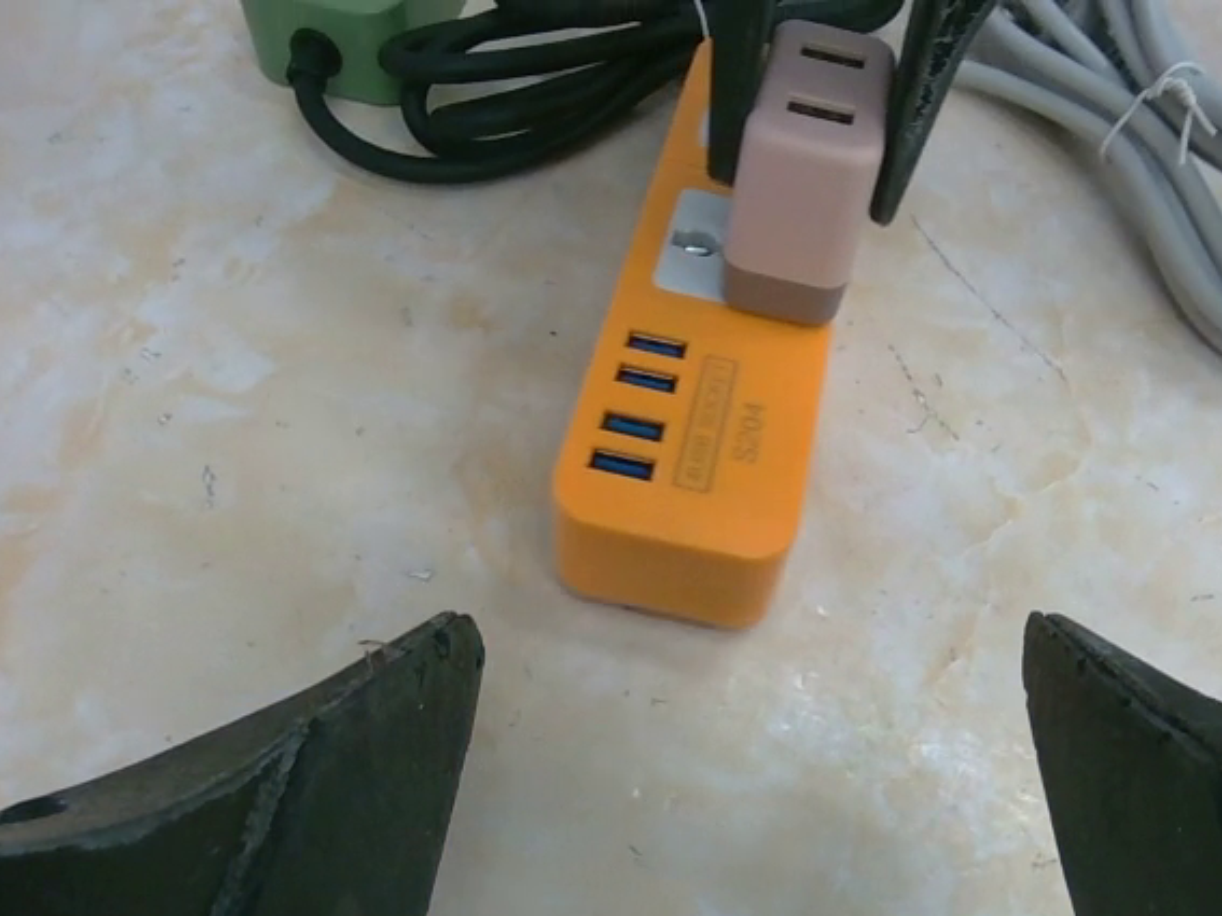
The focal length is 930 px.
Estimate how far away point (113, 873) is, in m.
0.063
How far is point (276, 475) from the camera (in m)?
0.208
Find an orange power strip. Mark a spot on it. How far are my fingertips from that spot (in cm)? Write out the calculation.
Where the fingertips would meet: at (747, 638), depth ≈ 14.9 cm
Orange power strip: at (690, 432), depth ≈ 18.7 cm
Ahead = object depth − fingertip depth = 18.7 − 14.9 = 3.8 cm
Right of the fingertips ≈ -1.1 cm
Down from the fingertips ≈ -3.6 cm
Total distance = √(ahead² + right² + down²) = √(3.8² + (-1.1)² + (-3.6)²) = 5.3 cm
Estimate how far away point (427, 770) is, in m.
0.126
